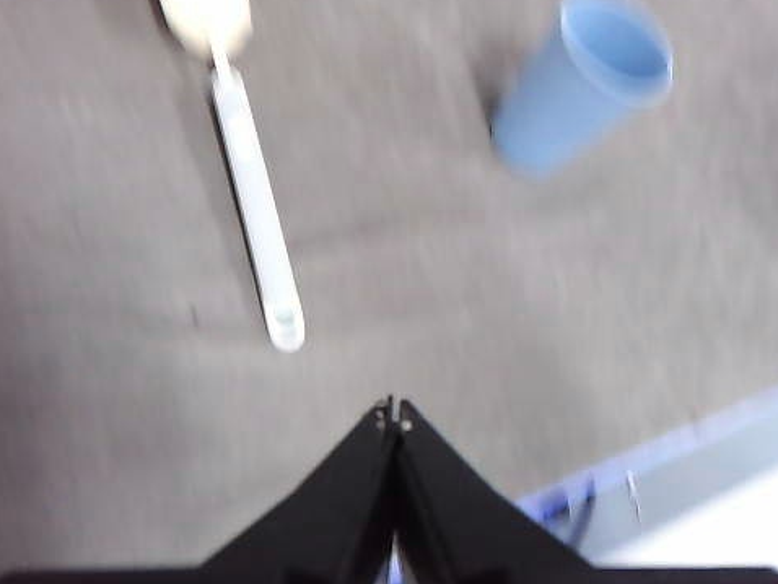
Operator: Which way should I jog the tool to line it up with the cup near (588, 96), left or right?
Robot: right
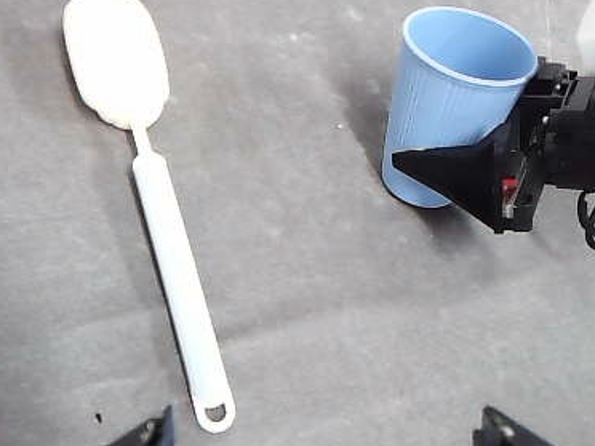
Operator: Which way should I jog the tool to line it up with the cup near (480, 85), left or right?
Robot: right
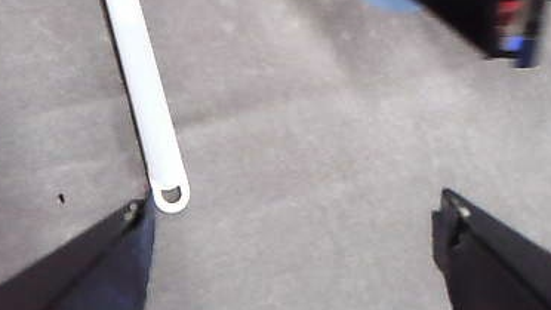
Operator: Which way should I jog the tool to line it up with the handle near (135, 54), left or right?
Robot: left
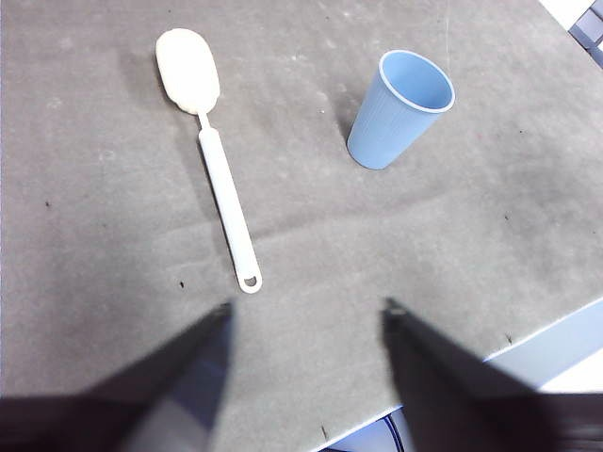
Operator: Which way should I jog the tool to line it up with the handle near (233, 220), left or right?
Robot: left
